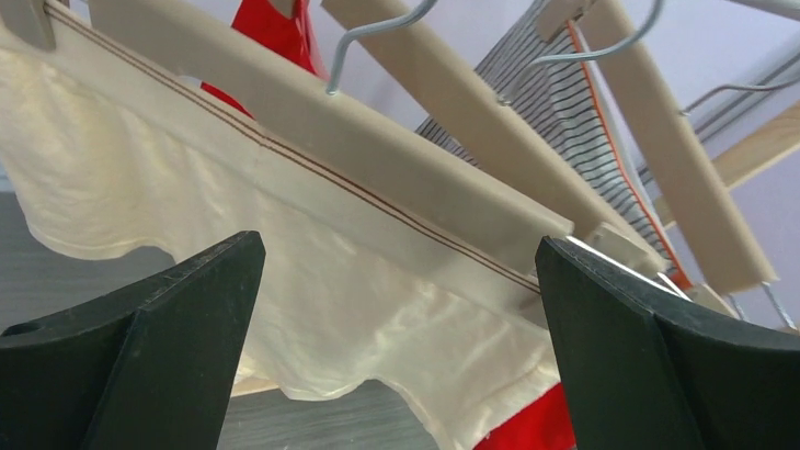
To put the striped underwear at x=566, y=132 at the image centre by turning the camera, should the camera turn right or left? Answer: Right.
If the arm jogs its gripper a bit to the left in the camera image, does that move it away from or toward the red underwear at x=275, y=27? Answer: Toward.
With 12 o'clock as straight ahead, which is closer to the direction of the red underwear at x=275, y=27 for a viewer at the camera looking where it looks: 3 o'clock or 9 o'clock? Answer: 9 o'clock.
